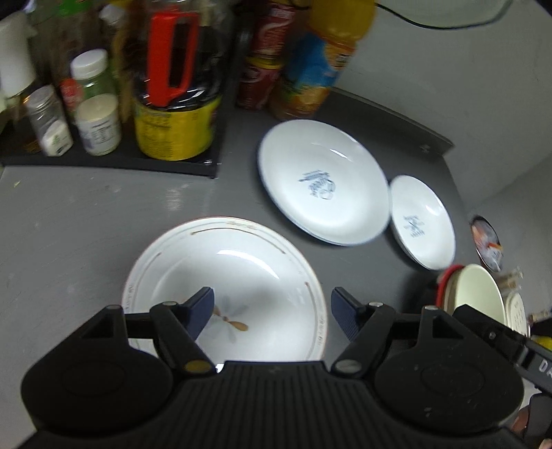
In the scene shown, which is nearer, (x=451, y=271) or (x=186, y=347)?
(x=186, y=347)

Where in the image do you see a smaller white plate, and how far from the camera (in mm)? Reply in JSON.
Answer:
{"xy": [422, 221], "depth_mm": 404}

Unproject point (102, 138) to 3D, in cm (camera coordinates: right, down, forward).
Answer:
(-20.0, -10.8, 24.0)

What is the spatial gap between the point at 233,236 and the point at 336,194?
0.172 m

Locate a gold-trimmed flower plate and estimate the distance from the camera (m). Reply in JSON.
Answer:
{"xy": [241, 276], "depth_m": 0.267}

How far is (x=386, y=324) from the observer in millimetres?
82

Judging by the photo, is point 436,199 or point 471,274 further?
point 436,199

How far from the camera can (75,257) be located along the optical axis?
218mm

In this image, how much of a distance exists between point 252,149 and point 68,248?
271 mm

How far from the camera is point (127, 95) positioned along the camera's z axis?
0.230m

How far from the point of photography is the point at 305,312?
261 mm

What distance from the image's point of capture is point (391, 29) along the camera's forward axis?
289mm

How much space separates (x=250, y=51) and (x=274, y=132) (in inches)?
4.84

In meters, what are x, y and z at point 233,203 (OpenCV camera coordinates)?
(-0.048, -0.033, 0.307)

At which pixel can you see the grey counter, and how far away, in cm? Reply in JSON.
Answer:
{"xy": [86, 221], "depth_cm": 23.7}

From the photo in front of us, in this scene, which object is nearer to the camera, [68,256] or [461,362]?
[461,362]

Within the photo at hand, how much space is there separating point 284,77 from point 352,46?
0.358 feet

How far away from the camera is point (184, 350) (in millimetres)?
67

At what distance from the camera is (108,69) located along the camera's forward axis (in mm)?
186

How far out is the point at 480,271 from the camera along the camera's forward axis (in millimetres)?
268
